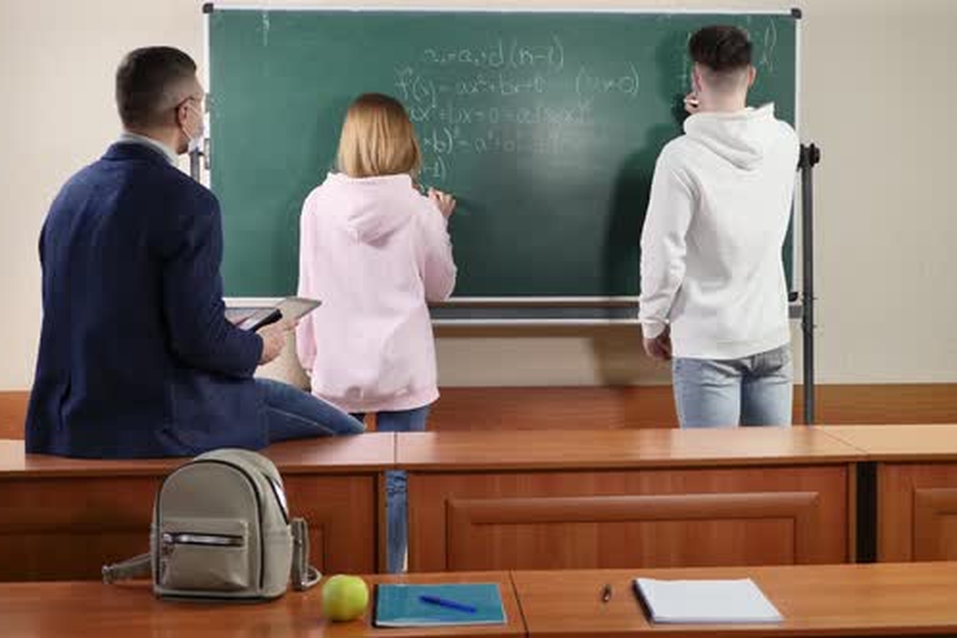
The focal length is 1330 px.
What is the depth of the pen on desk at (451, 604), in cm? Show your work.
Endpoints: (419, 597), (476, 610)
Physical span ≈ 8.3 cm
Apparent span = √((476 − 419)² + (610 − 597)²) = 58 px
Distance = focal length × physical span / apparent span = 1330 × 8.3 / 58 = 190.3 cm
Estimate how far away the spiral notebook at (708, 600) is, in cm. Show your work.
Endpoints: (640, 601), (772, 602)
Physical span ≈ 18.6 cm
Apparent span = √((772 − 640)² + (602 − 601)²) = 132 px
Distance = focal length × physical span / apparent span = 1330 × 18.6 / 132 = 187.4 cm
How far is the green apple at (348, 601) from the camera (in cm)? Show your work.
Endpoints: (321, 598), (370, 598)
Physical span ≈ 6.7 cm
Apparent span = 370 − 321 = 49 px
Distance = focal length × physical span / apparent span = 1330 × 6.7 / 49 = 181.9 cm
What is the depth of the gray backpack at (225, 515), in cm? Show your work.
Endpoints: (101, 573), (322, 574)
Physical span ≈ 33.8 cm
Apparent span = √((322 − 101)² + (574 − 573)²) = 221 px
Distance = focal length × physical span / apparent span = 1330 × 33.8 / 221 = 203.4 cm
